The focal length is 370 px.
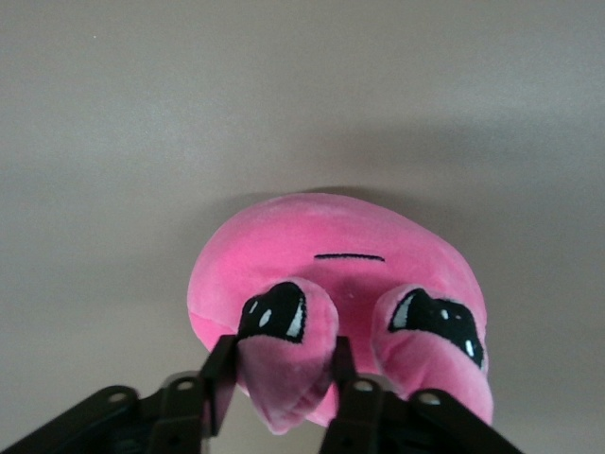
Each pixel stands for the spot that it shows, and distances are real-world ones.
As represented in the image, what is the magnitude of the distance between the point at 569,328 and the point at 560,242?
82mm

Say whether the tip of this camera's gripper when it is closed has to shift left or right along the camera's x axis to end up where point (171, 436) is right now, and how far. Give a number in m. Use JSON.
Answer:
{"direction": "left", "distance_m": 0.022}

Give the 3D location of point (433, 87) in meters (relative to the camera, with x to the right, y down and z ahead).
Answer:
(0.095, -0.106, 0.270)

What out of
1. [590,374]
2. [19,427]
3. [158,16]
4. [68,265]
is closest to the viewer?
[158,16]

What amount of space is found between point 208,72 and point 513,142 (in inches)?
9.32

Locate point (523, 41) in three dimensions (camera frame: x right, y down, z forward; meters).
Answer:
(0.157, -0.137, 0.261)

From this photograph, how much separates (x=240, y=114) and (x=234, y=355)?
186mm

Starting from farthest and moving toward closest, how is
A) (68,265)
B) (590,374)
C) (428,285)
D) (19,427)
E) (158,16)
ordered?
(19,427) > (590,374) > (68,265) > (158,16) > (428,285)

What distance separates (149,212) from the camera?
0.296m

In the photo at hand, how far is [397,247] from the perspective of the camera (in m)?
0.190

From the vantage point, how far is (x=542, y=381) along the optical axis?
1.091ft

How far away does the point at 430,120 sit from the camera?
276mm

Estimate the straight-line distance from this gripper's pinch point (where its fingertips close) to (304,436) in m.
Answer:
0.231

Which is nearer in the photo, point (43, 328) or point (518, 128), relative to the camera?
point (518, 128)

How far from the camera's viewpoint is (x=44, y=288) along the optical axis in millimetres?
315

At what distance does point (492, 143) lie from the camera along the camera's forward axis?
0.279 m

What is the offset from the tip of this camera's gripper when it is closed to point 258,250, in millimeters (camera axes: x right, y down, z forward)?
(-16, -51, 46)

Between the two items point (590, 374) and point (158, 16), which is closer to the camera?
point (158, 16)

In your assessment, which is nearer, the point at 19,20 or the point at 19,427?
the point at 19,20

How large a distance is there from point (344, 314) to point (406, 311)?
0.146 feet

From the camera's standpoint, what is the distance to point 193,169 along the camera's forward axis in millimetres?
287

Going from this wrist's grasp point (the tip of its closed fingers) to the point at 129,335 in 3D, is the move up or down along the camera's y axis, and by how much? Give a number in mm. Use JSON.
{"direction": "down", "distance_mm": 31}

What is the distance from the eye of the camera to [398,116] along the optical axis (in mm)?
275

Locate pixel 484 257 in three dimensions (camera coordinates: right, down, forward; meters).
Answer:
(0.149, 0.022, 0.303)

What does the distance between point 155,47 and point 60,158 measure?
0.379 feet

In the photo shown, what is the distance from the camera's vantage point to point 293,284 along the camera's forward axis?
0.168m

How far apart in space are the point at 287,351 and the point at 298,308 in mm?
18
